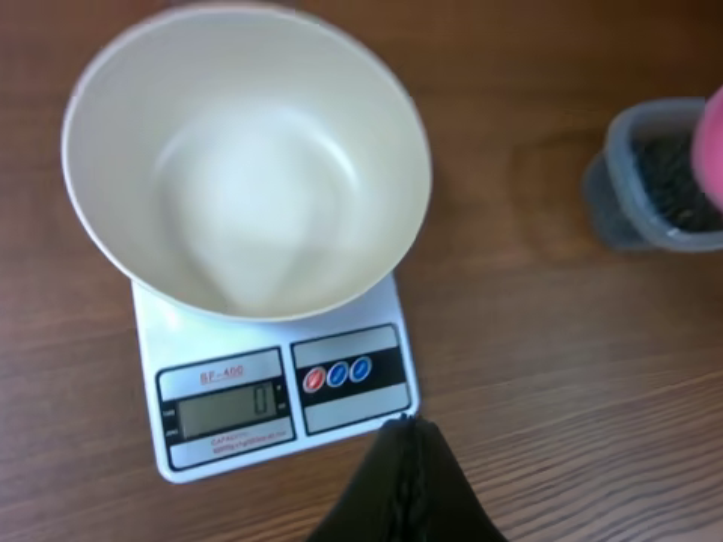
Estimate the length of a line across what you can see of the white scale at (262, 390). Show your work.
Actual size ~ 15.2 cm
Edge pixels: (145, 386), (409, 349)
Apparent size = sqrt((409 - 145)**2 + (386 - 349)**2) = 267 px
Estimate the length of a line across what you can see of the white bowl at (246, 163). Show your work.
Actual size ~ 16.6 cm
Edge pixels: (62, 162), (430, 162)
Apparent size = 430 - 62 = 368 px
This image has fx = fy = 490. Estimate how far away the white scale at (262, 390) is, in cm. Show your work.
Distance from the camera = focal length * actual size / apparent size = 490 * 15.2 / 267 = 27.9 cm
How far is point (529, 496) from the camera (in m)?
0.34
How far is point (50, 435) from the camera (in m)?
0.26
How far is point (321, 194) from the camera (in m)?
0.30
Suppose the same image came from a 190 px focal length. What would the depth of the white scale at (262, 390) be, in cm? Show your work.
Distance from the camera = focal length * actual size / apparent size = 190 * 15.2 / 267 = 10.8 cm
